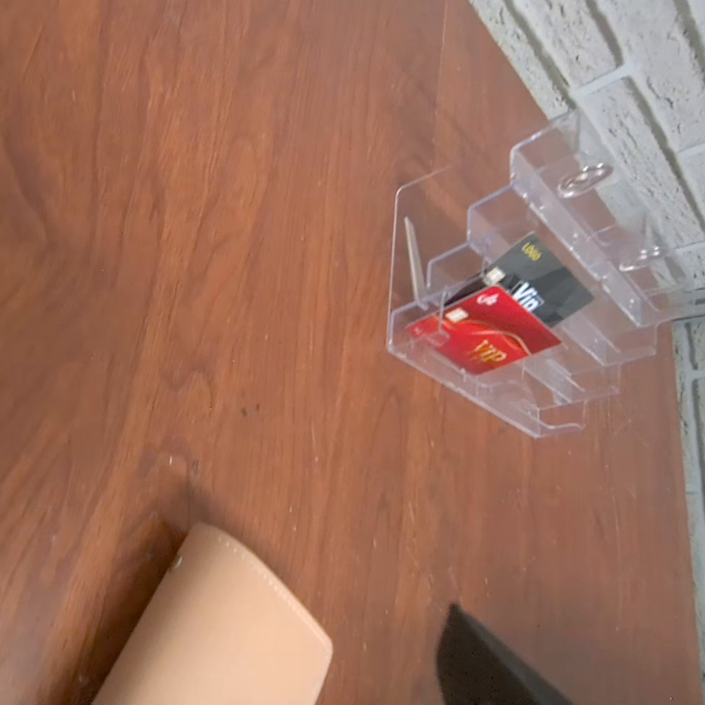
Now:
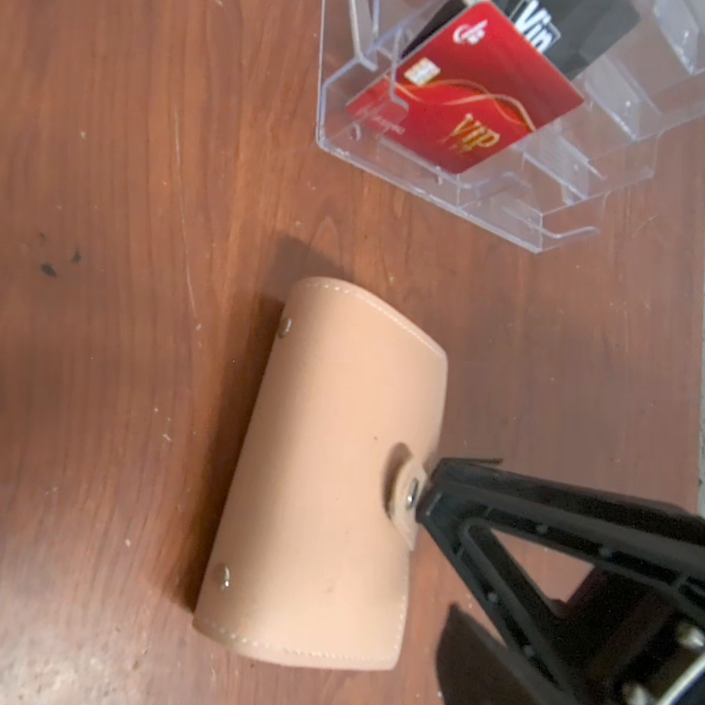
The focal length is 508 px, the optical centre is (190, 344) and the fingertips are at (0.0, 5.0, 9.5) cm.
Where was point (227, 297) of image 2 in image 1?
[332, 442]
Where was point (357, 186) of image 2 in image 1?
[410, 378]
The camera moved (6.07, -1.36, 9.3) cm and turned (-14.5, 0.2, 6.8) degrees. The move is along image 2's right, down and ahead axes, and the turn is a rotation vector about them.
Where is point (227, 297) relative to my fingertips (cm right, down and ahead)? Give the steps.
In image 1: (332, 442)
Lens distortion: small
Corrected for the turn = (332, 442) rotated by (14.5, -0.2, -6.8) degrees = (331, 295)
Disparity in x = 331 - 227 = 104 px
Pixels from centre = 331 - 190 = 141 px
Depth = (focal length × move right - pixels from centre × move ahead) / disparity = (508 × 6.07 - 141 × 9.3) / 104 = (3083.56 - 1311.3) / 104 = 1772.26 / 104 = 17.0 cm
Right of the camera = (x - centre x) × depth / focal length = (227 - 190) × 17.0 / 508 = 1.2 cm
Down from the camera = (y - centre y) × depth / focal length = (297 - 344) × 17.0 / 508 = -1.6 cm
Offset = (right, down, depth) - fingertips = (1.2, -1.6, 17.0) - (0.0, 5.0, 9.5) = (1.2, -6.6, 7.5) cm
If I closed now, would that point be between the fingertips? no
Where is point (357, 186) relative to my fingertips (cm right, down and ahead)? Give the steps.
In image 1: (410, 378)
Lens distortion: small
Corrected for the turn = (410, 378) rotated by (14.5, -0.2, -6.8) degrees = (407, 222)
Disparity in x = 407 - 357 = 50 px
Pixels from centre = 407 - 190 = 217 px
Depth = (focal length × move right - pixels from centre × move ahead) / disparity = (508 × 6.07 - 217 × 9.3) / 50 = (3083.56 - 2018.1) / 50 = 1065.46 / 50 = 21.3 cm
Right of the camera ≈ 7.0 cm
Down from the camera ≈ -6.2 cm
Offset = (right, down, depth) - fingertips = (7.0, -6.2, 21.3) - (0.0, 5.0, 9.5) = (7.0, -11.2, 11.8) cm
If I closed now, would that point be between the fingertips? no
